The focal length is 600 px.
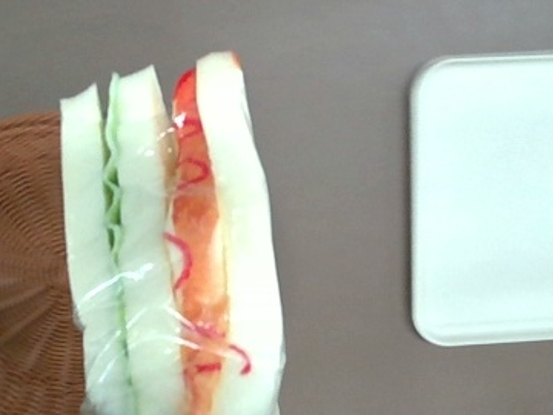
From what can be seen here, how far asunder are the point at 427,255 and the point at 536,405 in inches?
7.72

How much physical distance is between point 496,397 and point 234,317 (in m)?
0.540

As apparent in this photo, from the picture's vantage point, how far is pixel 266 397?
0.427ft

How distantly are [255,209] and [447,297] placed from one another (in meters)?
0.464

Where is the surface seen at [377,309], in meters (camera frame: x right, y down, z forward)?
(0.095, 0.096, 0.571)

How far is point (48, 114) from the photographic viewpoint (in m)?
0.461

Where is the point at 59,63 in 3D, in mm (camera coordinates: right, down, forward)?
(-188, -124, 505)

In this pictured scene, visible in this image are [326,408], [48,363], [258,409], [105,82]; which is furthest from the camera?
[326,408]

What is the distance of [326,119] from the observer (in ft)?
1.740

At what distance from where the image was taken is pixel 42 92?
1.671 feet

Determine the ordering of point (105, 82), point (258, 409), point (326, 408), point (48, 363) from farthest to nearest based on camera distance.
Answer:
point (326, 408), point (48, 363), point (105, 82), point (258, 409)

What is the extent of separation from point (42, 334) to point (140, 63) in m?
0.261

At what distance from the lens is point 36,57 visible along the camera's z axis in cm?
50.3

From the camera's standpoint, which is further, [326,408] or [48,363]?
[326,408]

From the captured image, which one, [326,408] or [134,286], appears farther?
[326,408]

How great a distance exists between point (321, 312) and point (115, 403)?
1.475ft

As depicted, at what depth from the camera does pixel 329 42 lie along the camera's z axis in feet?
1.696

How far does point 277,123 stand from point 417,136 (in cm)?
12.5

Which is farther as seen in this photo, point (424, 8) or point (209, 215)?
point (424, 8)

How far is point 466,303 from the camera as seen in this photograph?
1.873ft

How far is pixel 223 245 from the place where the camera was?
5.49 inches

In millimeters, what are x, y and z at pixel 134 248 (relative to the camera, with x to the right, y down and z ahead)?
(-33, 9, 138)

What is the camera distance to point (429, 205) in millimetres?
549
